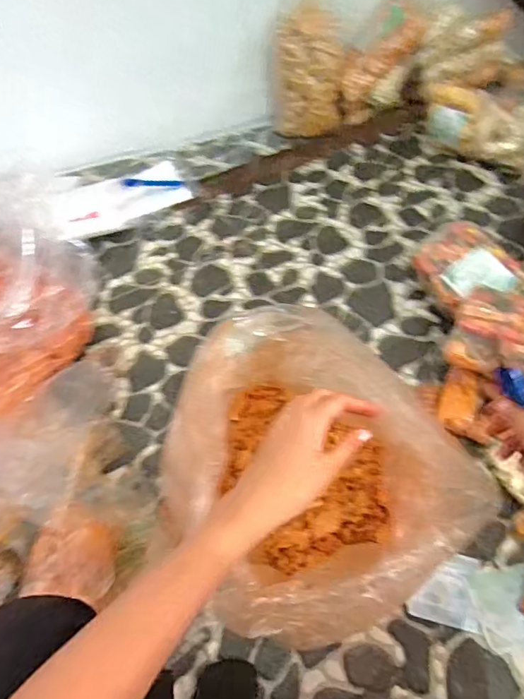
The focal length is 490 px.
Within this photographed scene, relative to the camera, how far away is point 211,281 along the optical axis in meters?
1.006

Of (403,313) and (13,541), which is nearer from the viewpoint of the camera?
(13,541)

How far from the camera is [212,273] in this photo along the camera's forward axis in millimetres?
1018

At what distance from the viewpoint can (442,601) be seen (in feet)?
2.122

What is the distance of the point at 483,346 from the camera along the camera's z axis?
76.1 centimetres

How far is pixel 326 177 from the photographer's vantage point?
115.8 cm

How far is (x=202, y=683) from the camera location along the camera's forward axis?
2.005ft

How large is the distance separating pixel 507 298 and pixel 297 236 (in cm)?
45.9

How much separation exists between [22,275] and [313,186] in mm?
702

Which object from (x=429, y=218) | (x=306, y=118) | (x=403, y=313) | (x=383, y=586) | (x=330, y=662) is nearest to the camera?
(x=383, y=586)

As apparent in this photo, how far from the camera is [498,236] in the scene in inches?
39.59

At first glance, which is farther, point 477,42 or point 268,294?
point 477,42

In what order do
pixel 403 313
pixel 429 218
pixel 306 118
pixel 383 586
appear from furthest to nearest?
pixel 306 118 > pixel 429 218 > pixel 403 313 > pixel 383 586

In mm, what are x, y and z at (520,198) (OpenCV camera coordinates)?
(562, -329, 1055)

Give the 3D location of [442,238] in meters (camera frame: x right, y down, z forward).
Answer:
(0.328, -0.202, 0.881)

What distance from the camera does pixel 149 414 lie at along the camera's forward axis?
0.840 meters

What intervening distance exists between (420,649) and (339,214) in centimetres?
82.5

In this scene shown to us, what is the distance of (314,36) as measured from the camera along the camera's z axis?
1.076 meters

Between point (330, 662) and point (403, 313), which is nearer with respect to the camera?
point (330, 662)

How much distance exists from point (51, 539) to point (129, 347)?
40.3 centimetres

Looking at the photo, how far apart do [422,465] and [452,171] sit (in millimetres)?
836

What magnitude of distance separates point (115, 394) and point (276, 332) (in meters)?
0.343

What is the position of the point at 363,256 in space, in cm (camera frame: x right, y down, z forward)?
(21.1, -19.4, 101.0)
